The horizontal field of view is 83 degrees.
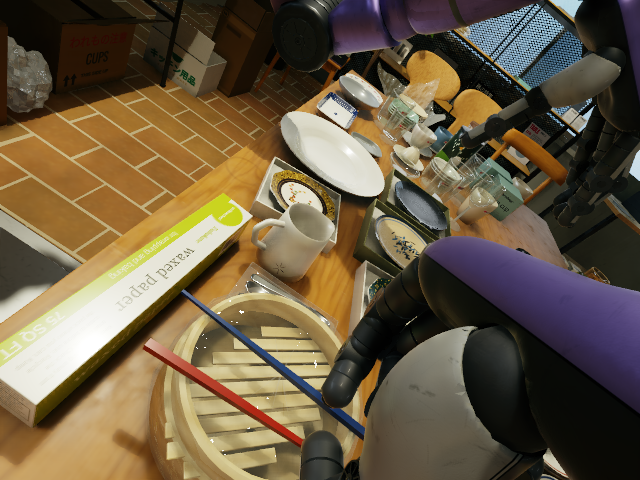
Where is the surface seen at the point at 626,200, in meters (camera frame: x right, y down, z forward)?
(2.559, -0.330, 3.016)

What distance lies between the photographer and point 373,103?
1.236m

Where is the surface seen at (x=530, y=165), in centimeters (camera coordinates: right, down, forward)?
(191.0, -67.6, 327.8)

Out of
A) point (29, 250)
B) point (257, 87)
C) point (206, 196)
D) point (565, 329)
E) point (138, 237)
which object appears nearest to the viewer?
point (565, 329)

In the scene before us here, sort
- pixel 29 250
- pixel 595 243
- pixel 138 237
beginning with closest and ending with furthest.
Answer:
pixel 138 237 → pixel 29 250 → pixel 595 243

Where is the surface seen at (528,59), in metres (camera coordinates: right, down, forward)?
(1.690, -1.463, 2.927)

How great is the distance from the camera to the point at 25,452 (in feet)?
0.892

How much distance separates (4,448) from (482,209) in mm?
1049

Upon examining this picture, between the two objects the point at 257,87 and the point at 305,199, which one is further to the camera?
the point at 257,87

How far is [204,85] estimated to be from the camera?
6.770ft

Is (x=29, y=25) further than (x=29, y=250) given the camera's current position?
Yes

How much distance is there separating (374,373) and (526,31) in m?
3.338

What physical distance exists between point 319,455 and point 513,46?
3541mm

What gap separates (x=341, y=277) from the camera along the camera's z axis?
0.604 m

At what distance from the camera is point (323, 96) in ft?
3.678

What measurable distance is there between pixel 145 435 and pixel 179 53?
6.895 ft

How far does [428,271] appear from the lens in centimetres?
18.4

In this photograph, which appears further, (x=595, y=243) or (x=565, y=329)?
(x=595, y=243)

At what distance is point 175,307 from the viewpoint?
1.349 ft

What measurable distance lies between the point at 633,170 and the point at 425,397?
4.091 metres

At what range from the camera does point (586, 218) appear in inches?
133.34

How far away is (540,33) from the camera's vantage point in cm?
281.9
